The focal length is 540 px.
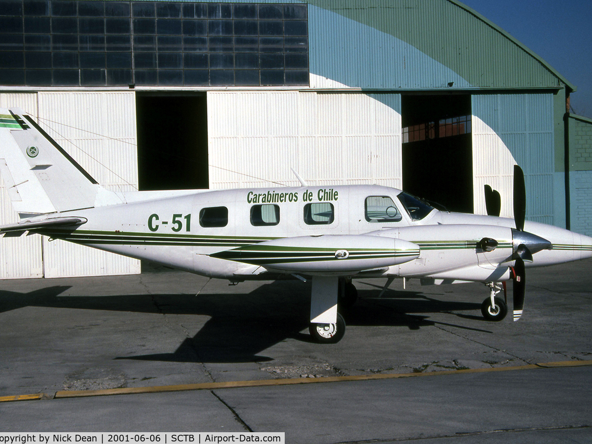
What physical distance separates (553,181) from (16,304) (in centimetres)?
1982

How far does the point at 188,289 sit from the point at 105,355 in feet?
24.4

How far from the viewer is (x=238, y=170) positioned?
65.6 ft

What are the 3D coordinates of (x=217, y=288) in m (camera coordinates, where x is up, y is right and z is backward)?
(-2.05, -2.45, -16.87)

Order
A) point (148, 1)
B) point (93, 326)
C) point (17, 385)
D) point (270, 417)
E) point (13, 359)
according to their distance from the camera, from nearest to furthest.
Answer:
1. point (270, 417)
2. point (17, 385)
3. point (13, 359)
4. point (93, 326)
5. point (148, 1)

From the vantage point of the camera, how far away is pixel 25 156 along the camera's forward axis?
1200 cm

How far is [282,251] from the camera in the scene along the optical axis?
8.62 meters

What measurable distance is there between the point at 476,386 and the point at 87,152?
639 inches

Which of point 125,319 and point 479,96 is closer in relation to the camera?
point 125,319

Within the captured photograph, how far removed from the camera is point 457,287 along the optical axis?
16.3 meters

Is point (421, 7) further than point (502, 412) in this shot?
Yes

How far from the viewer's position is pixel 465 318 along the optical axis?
11.7m

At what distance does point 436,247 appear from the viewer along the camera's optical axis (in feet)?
31.8

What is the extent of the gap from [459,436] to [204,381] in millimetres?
3775

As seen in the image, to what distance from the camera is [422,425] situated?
18.8 feet

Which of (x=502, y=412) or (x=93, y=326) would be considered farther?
(x=93, y=326)

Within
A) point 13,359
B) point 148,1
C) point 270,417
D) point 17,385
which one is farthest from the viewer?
point 148,1

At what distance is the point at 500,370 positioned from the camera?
8.08 m

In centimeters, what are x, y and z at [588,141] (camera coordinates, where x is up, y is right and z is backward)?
(333, 1213, -2265)

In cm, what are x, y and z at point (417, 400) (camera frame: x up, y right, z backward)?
(-215, 146, -658)

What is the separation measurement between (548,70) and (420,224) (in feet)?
49.2

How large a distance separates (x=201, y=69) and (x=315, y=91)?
14.0 ft

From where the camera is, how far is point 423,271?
9811 millimetres
